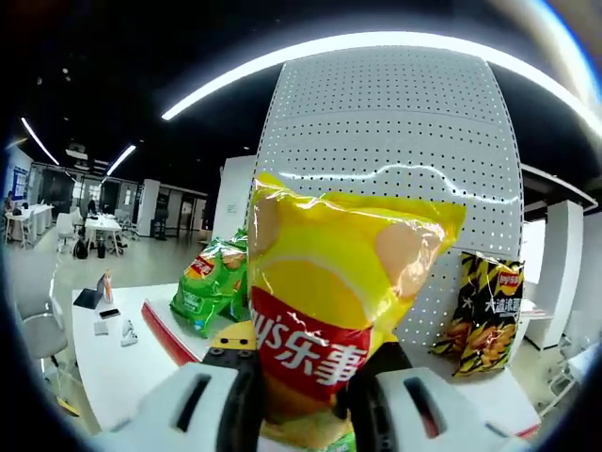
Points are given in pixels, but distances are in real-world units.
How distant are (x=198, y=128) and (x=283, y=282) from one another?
3.44 meters

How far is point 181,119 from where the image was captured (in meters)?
2.23

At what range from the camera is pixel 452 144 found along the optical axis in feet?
1.04

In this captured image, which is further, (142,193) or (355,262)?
(142,193)

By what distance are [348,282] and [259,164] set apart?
53.9 centimetres

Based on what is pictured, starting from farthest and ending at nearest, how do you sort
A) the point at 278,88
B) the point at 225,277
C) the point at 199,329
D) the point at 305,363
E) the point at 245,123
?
1. the point at 245,123
2. the point at 278,88
3. the point at 225,277
4. the point at 199,329
5. the point at 305,363

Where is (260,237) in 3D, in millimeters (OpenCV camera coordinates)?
(-22, 5, 88)

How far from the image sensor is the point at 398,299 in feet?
0.21

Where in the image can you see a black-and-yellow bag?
(487, 315)

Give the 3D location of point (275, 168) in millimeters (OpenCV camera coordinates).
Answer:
(-93, -156, 510)

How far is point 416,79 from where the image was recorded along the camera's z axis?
1.155ft

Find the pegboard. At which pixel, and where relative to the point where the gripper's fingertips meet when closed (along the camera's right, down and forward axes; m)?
(395, 121), offset (0.185, -0.295, 0.251)

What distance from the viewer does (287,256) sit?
0.07m

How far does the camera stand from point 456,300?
0.972 ft

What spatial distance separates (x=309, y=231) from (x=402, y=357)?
0.07 metres

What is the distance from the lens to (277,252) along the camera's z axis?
7.7cm

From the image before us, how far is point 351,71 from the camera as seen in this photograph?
436 mm

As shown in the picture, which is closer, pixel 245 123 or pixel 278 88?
pixel 278 88

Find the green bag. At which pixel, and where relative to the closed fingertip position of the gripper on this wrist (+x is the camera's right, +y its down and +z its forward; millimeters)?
(211,288), offset (-179, 50, 168)

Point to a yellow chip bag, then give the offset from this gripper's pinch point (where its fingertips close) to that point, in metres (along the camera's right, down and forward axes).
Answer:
(343, 311), offset (0.000, -0.028, -0.068)

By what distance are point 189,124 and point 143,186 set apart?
4.54 meters
